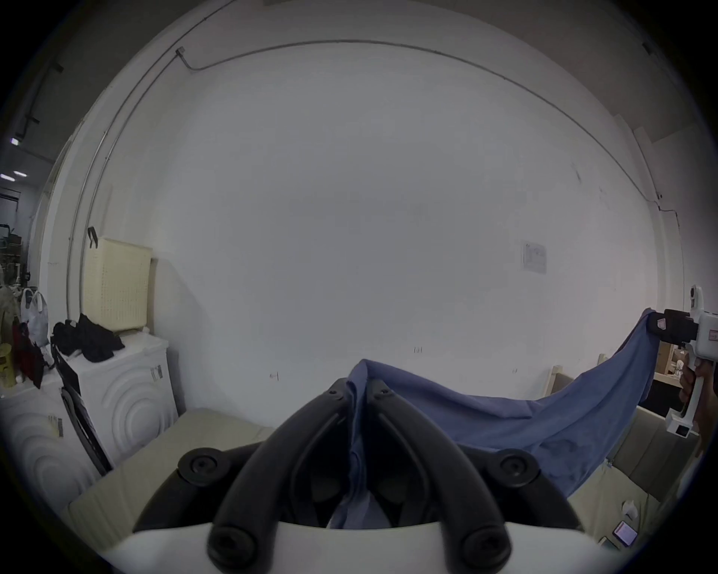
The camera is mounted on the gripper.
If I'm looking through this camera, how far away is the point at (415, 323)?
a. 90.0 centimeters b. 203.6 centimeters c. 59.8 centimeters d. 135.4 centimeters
a
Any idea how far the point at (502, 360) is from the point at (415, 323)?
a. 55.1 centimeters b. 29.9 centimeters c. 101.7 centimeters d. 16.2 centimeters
a
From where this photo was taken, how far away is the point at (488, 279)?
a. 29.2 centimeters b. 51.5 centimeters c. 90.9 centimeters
c
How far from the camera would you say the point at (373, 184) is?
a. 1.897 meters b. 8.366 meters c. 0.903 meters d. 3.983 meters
c
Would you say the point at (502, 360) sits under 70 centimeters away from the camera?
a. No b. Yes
a
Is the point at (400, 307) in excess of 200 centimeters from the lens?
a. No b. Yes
a
